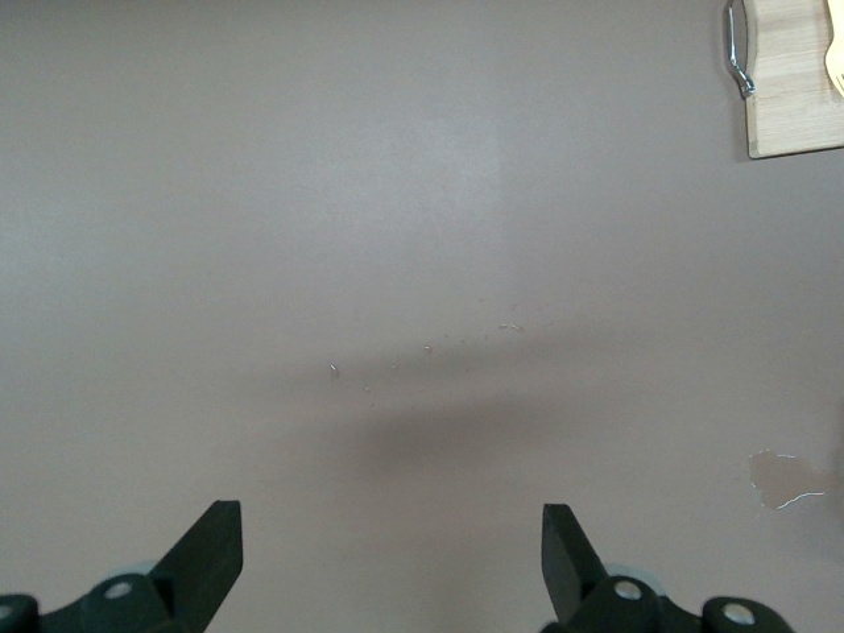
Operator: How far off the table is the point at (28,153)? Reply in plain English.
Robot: Relative to the table, the height of the point at (28,153) is 0 mm.
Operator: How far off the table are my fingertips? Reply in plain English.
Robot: The tool tip's height over the table is 384 mm.
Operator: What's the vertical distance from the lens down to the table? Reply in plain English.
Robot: The camera is 537 mm above the table.
